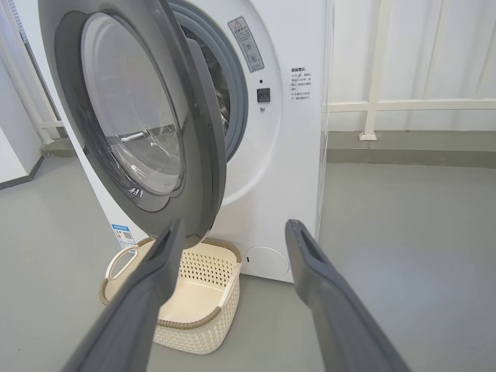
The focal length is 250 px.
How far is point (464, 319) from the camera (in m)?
0.460
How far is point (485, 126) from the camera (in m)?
1.004
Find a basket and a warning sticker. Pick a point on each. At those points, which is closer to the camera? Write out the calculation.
Basket: pixel (216, 267), depth: about 59.5 cm
Warning sticker: pixel (239, 27), depth: about 36.3 cm
Comparison: 36.3 < 59.5
Closer: warning sticker
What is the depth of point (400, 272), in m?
0.577
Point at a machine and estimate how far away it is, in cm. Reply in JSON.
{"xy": [198, 132], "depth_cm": 24.2}
